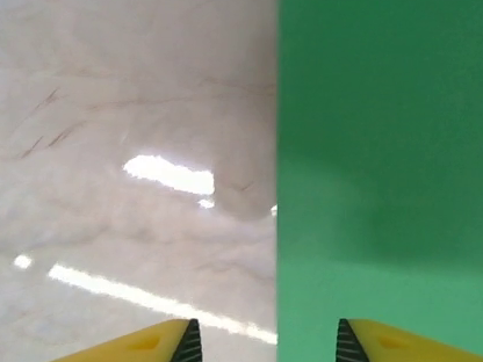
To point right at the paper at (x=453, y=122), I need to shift 38 millimeters right and 40 millimeters up.
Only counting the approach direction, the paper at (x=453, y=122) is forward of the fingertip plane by 20 millimeters.
